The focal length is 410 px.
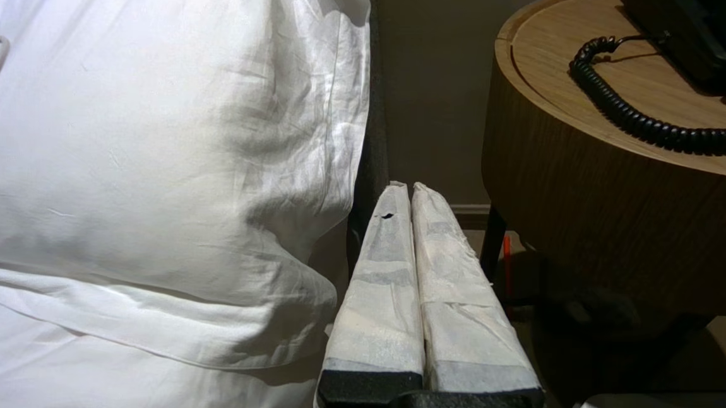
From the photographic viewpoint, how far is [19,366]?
23.6 cm

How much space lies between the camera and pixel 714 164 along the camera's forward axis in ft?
0.913

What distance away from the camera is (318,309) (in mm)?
321

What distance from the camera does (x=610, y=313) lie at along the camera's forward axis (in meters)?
0.800

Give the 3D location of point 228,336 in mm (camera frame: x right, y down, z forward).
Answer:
(-83, 83, 253)

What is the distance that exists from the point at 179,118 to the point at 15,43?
0.148 metres

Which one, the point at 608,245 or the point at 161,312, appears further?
the point at 608,245

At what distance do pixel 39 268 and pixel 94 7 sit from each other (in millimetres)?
195

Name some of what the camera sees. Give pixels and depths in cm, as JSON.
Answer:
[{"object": "pillow", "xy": [154, 142], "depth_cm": 26.2}, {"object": "round tabletop", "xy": [597, 193], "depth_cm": 33.7}]

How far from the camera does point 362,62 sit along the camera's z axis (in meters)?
0.393

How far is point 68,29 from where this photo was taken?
30.3 centimetres

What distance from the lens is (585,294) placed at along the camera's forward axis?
837mm

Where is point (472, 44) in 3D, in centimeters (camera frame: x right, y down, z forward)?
(18.9, -27.2, 69.4)

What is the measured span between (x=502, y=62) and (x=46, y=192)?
39.6 cm

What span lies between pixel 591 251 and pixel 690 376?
59.4 cm

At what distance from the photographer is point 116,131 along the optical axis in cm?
26.6

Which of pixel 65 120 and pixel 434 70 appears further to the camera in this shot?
pixel 434 70

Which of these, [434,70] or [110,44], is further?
[434,70]
